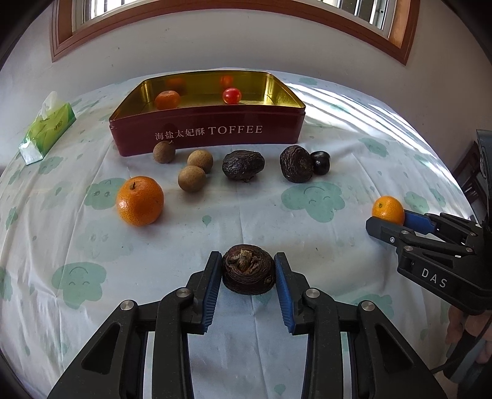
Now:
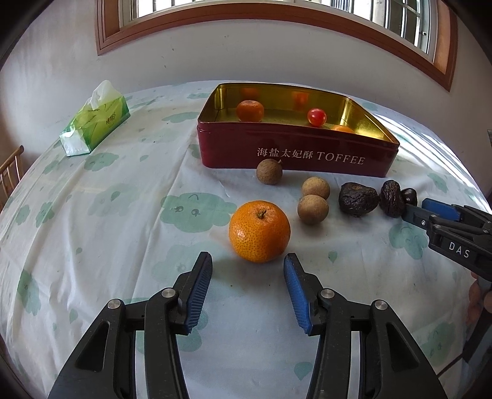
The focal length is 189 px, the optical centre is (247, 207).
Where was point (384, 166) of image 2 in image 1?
[293, 132]
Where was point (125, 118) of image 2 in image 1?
[71, 122]
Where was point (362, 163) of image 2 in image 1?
[261, 131]
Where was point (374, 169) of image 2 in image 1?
[280, 136]
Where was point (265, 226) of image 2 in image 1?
[134, 195]
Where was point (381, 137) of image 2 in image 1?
[292, 104]
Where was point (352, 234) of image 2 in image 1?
[234, 198]
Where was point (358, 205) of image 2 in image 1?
[234, 170]
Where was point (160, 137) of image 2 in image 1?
[94, 136]
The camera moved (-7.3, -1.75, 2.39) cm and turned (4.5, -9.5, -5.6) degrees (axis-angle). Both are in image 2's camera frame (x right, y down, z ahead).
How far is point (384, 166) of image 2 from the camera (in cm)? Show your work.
In image 1: (293, 132)
Lens distortion: too large to triangulate
Estimated depth: about 18.3 cm
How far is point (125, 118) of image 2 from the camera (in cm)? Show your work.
In image 1: (71, 122)
Lens distortion: too large to triangulate
Estimated depth: about 29.7 cm
